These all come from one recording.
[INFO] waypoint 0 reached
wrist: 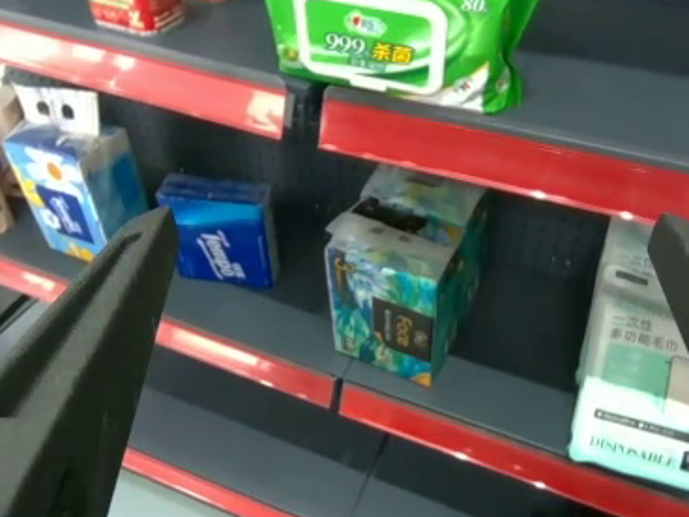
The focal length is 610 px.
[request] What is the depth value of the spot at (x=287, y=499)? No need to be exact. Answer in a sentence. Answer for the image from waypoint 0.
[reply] From where the picture was taken, the spot at (x=287, y=499) is about 101 cm away.
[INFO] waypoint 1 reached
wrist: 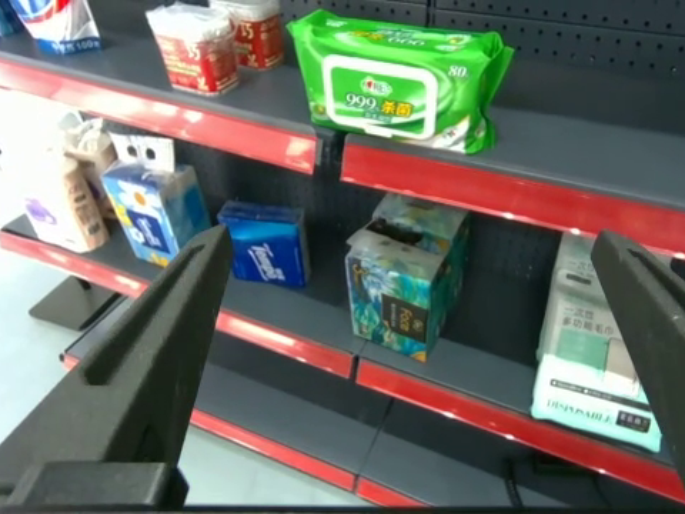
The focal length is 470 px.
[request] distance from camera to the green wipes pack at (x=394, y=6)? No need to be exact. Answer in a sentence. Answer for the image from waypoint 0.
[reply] The green wipes pack at (x=394, y=6) is at a depth of 42 cm.
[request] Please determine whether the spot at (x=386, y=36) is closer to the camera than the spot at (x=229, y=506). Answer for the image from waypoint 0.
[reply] Yep
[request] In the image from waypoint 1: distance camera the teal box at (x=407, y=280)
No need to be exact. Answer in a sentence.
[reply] The camera sees the teal box at (x=407, y=280) at a depth of 64 cm.
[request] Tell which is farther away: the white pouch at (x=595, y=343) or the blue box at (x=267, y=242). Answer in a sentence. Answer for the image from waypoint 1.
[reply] Between the white pouch at (x=595, y=343) and the blue box at (x=267, y=242), the more distant from the lens is the blue box.
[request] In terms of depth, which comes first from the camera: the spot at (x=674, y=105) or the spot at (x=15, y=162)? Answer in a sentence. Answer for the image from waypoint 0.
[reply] Of the spot at (x=674, y=105) and the spot at (x=15, y=162), the shallower in depth is the spot at (x=674, y=105).
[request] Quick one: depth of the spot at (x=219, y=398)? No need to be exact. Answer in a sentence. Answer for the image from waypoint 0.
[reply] The spot at (x=219, y=398) lies at roughly 115 cm from the camera.
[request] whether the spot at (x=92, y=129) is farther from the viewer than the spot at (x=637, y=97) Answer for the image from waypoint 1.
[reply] Yep
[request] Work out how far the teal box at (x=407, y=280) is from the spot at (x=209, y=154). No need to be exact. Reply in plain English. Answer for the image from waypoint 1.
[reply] Straight-line distance, the teal box at (x=407, y=280) to the spot at (x=209, y=154): 57 cm.
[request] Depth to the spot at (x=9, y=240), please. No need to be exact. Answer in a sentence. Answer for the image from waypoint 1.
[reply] In camera coordinates, the spot at (x=9, y=240) has a depth of 109 cm.
